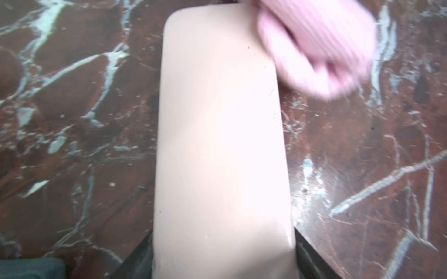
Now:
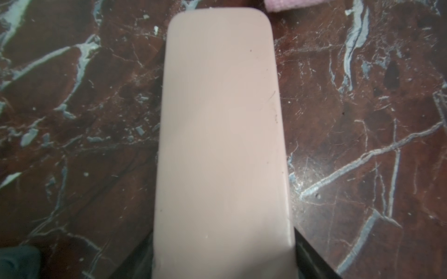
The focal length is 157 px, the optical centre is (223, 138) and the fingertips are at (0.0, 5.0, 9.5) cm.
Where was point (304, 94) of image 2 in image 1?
[331, 107]
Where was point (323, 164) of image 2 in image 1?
[353, 180]
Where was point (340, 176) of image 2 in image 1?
[371, 194]
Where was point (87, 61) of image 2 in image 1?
[115, 70]
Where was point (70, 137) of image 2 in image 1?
[97, 146]
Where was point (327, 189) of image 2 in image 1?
[358, 207]
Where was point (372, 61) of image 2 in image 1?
[400, 75]
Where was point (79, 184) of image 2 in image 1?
[105, 194]
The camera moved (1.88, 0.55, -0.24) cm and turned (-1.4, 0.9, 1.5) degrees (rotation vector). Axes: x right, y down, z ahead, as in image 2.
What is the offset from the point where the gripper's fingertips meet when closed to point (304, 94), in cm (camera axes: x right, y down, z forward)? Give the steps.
Match in image 1: (331, 107)
Lens distortion: small
Without the rotation = (331, 107) rotated by (1.4, -0.9, -1.5) degrees = (327, 101)
Disparity in x = 327 - 304 = 23 px
Pixels from centre = 327 - 223 = 104 px
Depth = (focal length × move right - pixels from centre × move ahead) / disparity = (157 × 1.88 - 104 × (-0.24)) / 23 = (295.16 - (-24.96)) / 23 = 320.12 / 23 = 13.9 cm
Right of the camera ≈ 7.2 cm
Down from the camera ≈ -3.7 cm
From the fingertips = (right, down, depth) - fingertips = (7.2, -3.7, 13.9) - (0.0, 5.0, 9.5) = (7.2, -8.7, 4.4) cm
Would closing now pinch that exact spot? no
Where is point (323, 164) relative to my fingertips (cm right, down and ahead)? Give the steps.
Match in image 1: (353, 180)
Lens distortion: small
Without the rotation = (353, 180) rotated by (1.4, -0.9, -1.5) degrees = (349, 172)
Disparity in x = 349 - 323 = 26 px
Pixels from centre = 349 - 223 = 126 px
Depth = (focal length × move right - pixels from centre × move ahead) / disparity = (157 × 1.88 - 126 × (-0.24)) / 26 = (295.16 - (-30.24)) / 26 = 325.4 / 26 = 12.5 cm
Right of the camera ≈ 8.0 cm
Down from the camera ≈ 1.9 cm
From the fingertips = (right, down, depth) - fingertips = (8.0, 1.9, 12.5) - (0.0, 5.0, 9.5) = (8.0, -3.1, 3.0) cm
Would closing now pinch that exact spot? no
